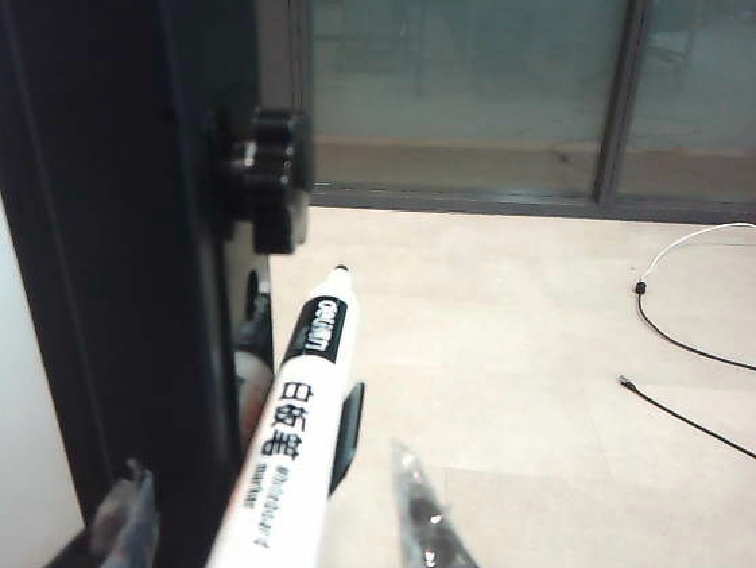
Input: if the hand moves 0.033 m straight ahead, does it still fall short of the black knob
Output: No
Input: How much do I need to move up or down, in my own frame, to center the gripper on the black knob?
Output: Up 0.04 m
